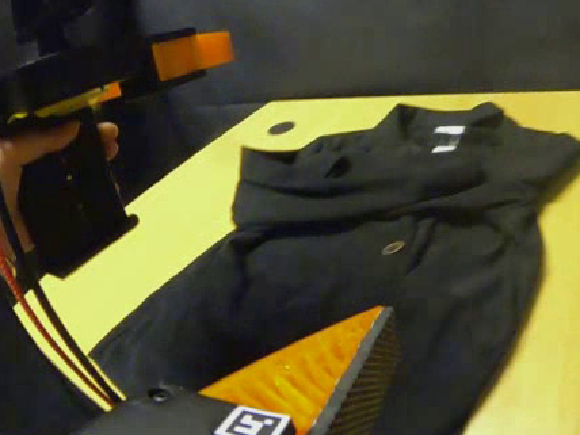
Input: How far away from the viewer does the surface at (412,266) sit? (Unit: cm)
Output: Roughly 37.6 centimetres
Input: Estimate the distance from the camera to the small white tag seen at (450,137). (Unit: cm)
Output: Roughly 57.1 centimetres
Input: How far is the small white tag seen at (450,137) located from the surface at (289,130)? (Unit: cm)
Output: Roughly 32.1 centimetres
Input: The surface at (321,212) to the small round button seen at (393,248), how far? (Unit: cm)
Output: Roughly 9.2 centimetres
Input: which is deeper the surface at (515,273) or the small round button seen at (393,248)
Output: The small round button seen at (393,248)
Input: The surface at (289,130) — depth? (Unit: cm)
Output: Roughly 79.8 centimetres
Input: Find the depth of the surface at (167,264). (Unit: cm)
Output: Roughly 52.4 centimetres
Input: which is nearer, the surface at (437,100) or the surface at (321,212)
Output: The surface at (321,212)
